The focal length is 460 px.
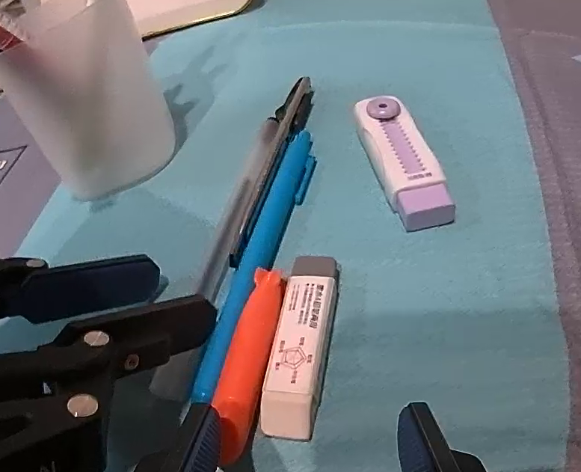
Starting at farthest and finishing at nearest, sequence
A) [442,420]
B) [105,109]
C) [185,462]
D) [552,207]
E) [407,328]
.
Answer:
[105,109] > [552,207] > [407,328] > [442,420] > [185,462]

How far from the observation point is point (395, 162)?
0.183 metres

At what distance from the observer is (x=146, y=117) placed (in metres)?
0.213

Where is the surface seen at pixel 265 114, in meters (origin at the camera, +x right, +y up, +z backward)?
(-0.014, 0.067, -0.246)

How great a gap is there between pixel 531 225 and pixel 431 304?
0.058m

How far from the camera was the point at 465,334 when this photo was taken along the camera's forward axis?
0.143 meters

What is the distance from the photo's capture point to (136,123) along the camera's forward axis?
21.0 cm

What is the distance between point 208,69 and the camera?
0.966 ft

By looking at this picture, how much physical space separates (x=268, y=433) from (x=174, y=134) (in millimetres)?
167

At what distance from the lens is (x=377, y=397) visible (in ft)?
0.442

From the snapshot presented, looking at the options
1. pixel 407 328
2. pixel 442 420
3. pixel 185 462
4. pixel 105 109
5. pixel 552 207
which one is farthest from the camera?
pixel 105 109

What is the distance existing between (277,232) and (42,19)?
172 mm

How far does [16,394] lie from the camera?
91 millimetres

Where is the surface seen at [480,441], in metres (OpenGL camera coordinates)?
(0.056, -0.060, -0.118)

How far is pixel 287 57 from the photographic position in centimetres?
28.5

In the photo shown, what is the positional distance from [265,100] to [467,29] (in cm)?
15.3

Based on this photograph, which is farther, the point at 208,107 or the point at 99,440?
the point at 208,107

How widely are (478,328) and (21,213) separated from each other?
0.244 metres

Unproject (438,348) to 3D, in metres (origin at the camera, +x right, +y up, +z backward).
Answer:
(0.048, -0.036, -0.142)

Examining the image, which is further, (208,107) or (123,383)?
(208,107)

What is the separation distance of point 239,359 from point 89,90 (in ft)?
0.443

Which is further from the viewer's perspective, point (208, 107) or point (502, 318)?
point (208, 107)

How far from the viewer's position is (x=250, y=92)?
0.865ft
